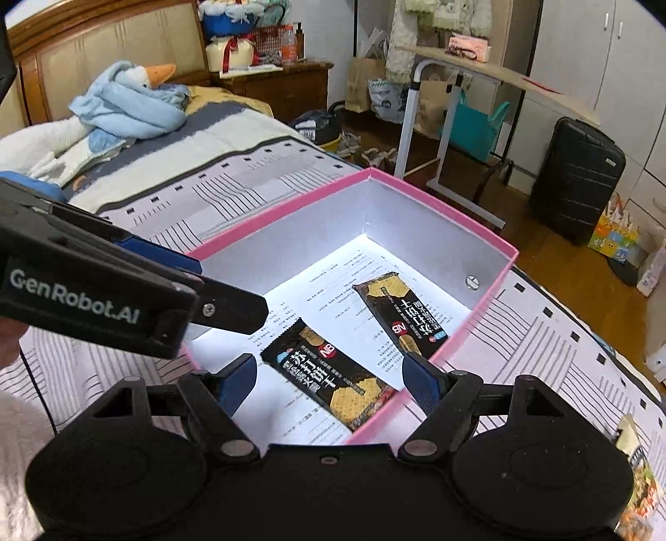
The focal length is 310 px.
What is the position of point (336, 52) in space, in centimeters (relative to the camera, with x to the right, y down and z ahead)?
(5.4, -132.7, 137.8)

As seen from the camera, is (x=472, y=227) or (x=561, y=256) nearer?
(x=472, y=227)

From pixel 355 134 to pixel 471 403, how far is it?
1.76 metres

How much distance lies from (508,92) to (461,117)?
0.38 metres

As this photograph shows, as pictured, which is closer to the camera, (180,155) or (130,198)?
(130,198)

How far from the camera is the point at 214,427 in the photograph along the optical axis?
0.06 metres

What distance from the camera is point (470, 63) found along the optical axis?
1.957 ft

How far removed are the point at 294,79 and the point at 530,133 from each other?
1.13m

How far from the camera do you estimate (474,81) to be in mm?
1261

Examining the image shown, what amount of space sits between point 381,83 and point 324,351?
1514mm

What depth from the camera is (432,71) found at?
3.656ft

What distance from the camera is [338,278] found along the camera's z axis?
38.6cm

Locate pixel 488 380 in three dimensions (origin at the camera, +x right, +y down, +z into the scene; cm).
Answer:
(17.2, 9.8, 29.1)

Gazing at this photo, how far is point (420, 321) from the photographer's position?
32.6 centimetres

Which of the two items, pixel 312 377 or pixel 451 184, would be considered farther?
pixel 451 184

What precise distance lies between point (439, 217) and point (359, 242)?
132 mm

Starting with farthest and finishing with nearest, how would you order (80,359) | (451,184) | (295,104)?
(451,184) → (295,104) → (80,359)

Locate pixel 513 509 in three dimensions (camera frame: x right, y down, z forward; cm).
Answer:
(3.0, 3.6, 3.3)

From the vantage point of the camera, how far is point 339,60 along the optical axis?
1.43m

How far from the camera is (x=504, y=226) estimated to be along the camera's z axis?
118.2cm

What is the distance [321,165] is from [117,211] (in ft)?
1.36

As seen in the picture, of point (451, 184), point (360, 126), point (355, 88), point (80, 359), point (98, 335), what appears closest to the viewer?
point (98, 335)

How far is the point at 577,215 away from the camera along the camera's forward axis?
1.04 meters
